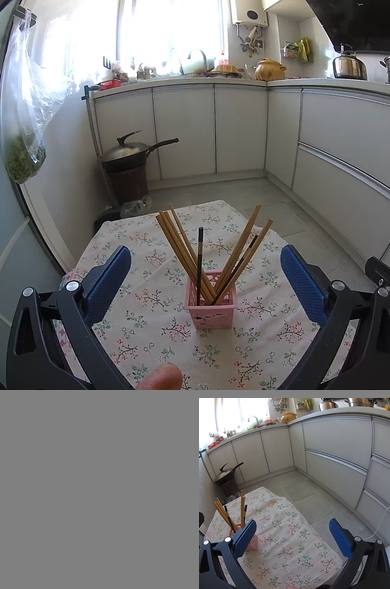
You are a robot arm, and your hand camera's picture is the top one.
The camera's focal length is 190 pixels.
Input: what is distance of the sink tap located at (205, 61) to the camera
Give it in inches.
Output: It's 50.6 inches away.
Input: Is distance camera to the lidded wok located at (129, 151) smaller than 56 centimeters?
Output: no
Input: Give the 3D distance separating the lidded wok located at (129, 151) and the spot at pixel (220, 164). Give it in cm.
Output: My estimate is 67.9 centimeters.
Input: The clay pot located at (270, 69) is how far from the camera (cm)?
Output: Its depth is about 98.2 centimeters.
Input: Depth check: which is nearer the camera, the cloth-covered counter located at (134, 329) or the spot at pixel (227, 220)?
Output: Should be the cloth-covered counter located at (134, 329).
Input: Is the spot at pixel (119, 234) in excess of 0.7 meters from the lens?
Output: no
